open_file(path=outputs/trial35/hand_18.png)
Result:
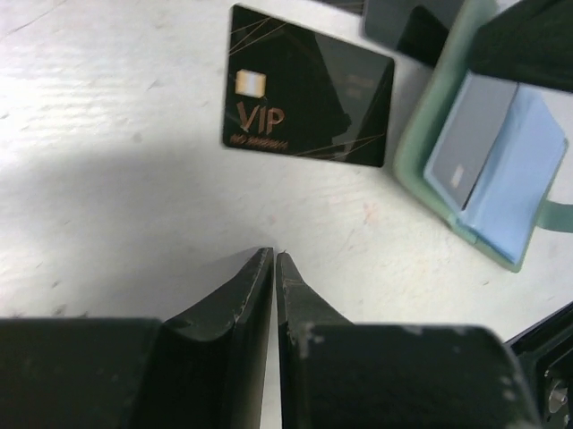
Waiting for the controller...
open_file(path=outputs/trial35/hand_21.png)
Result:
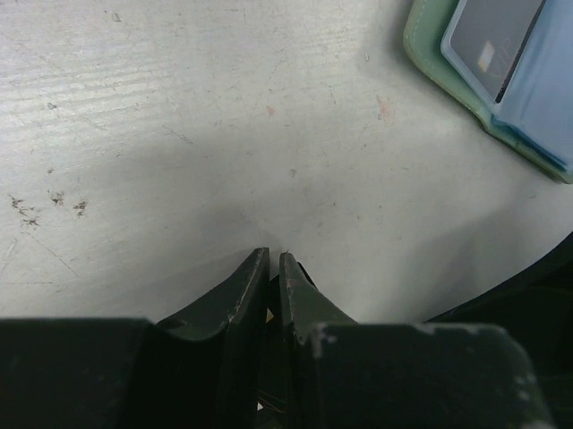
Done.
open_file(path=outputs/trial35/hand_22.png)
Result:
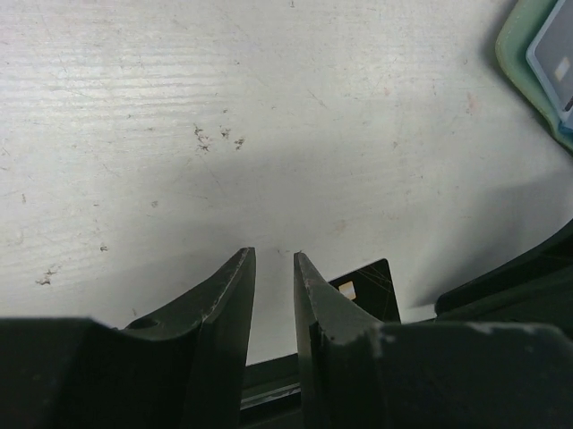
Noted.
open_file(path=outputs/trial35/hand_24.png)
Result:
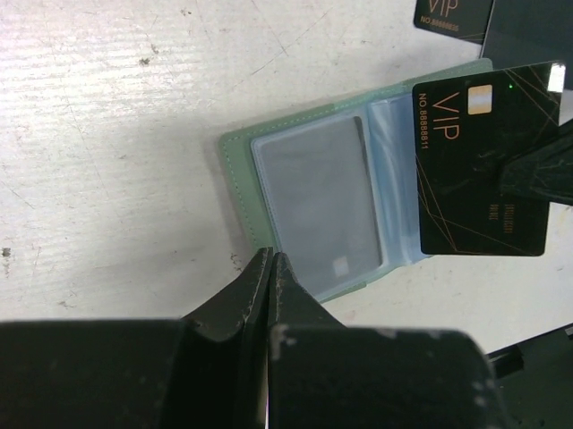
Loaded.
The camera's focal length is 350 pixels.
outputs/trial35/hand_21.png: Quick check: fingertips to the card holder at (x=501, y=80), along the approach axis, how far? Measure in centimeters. About 7.6 centimeters
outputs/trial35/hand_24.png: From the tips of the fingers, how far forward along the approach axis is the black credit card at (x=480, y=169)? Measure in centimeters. About 3.3 centimeters
